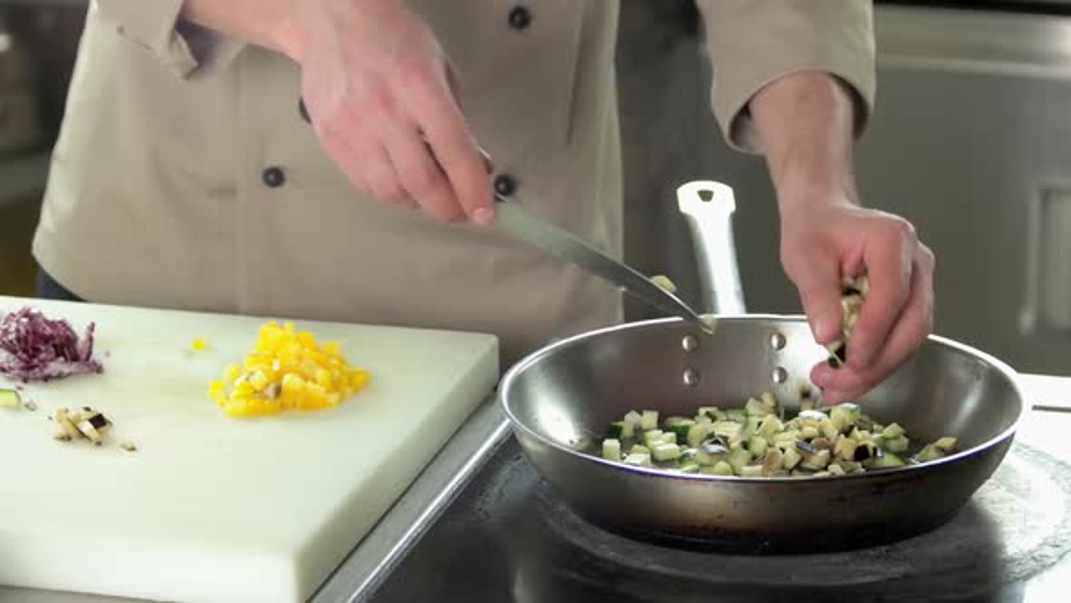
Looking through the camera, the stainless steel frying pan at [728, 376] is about 175.4 centimeters away.
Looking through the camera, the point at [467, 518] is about 158.8 centimeters away.
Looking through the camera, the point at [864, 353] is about 163.3 centimeters away.
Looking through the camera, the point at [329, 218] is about 193.2 centimeters away.
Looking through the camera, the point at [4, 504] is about 157.6 centimeters away.
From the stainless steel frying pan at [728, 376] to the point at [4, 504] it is 44.8 centimeters.
